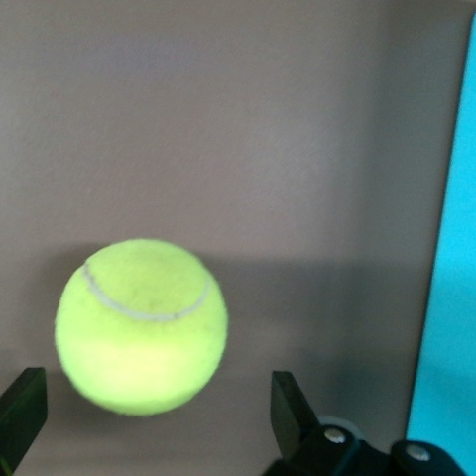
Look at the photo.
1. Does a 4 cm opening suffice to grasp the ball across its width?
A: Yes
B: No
B
